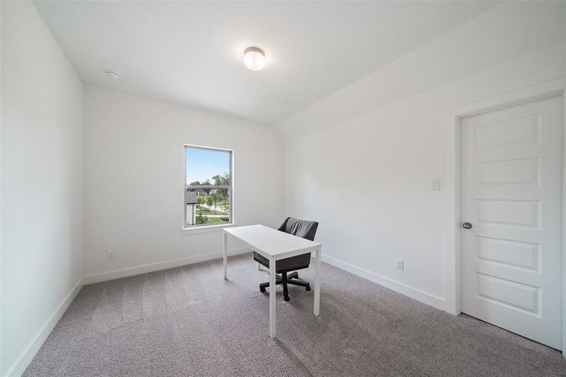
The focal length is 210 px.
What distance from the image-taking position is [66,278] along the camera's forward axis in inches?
88.7

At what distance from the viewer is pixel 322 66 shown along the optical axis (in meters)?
2.33

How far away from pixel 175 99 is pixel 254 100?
48.4 inches

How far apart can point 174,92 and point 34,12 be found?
1408 mm

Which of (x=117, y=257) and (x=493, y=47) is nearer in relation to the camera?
(x=493, y=47)

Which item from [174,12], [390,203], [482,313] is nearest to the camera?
[174,12]

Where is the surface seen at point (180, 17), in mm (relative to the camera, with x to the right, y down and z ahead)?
(-833, -1387, 1675)

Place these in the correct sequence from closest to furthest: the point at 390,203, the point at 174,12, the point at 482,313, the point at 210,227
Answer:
the point at 174,12 < the point at 482,313 < the point at 390,203 < the point at 210,227

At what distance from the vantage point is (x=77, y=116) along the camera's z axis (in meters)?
2.56

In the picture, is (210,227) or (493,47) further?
(210,227)

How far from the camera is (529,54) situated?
5.54ft

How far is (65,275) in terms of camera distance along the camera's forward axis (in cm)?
222

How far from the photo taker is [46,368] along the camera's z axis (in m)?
1.49

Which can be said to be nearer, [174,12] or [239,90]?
[174,12]

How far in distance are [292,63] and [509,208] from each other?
2.54 m

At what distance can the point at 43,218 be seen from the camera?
1.78 meters

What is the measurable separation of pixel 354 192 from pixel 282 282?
1.70m

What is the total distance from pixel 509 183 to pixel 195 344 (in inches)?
123

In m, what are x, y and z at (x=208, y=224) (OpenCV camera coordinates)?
(-1.39, 0.67, 3.83)

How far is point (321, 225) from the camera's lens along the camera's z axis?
12.4ft

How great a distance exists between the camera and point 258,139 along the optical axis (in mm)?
4324

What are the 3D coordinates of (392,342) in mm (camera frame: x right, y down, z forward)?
(931, 1309, 1754)

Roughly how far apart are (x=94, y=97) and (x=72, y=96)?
487 millimetres
